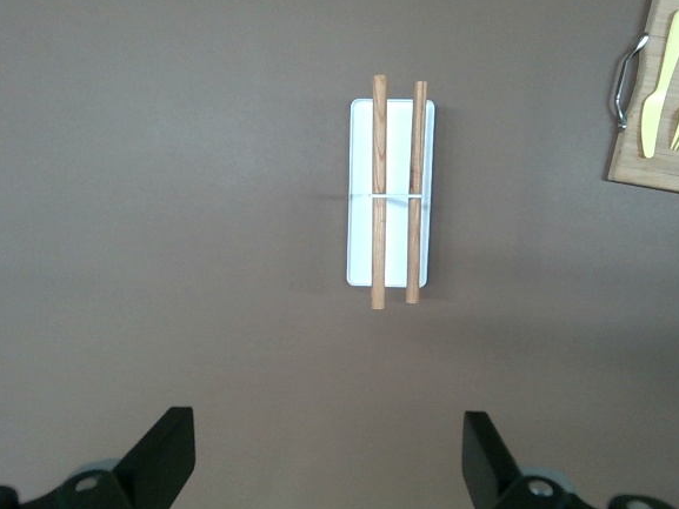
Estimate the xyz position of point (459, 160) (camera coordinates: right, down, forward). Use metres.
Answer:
(0.156, -0.122, 0.588)

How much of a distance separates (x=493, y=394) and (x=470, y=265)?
18.7cm

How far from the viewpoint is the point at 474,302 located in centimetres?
60.9

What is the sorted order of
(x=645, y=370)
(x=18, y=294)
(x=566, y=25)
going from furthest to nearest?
(x=18, y=294) > (x=645, y=370) > (x=566, y=25)

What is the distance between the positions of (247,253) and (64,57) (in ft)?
1.135

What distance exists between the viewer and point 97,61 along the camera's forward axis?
1.986ft

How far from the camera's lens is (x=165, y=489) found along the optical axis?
0.131 meters

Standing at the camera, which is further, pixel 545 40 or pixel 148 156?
pixel 148 156

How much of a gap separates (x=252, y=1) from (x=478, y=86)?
30.4 centimetres

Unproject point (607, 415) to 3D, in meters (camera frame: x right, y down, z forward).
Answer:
(0.376, 0.226, 0.614)

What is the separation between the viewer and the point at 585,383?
0.611m

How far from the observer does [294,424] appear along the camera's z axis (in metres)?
0.649

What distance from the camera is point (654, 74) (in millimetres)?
542

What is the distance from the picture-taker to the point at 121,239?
2.076ft

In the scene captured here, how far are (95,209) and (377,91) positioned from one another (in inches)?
16.46

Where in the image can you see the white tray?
[392,132]

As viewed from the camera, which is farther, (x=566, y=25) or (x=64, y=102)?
(x=64, y=102)

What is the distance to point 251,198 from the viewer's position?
61.4 cm
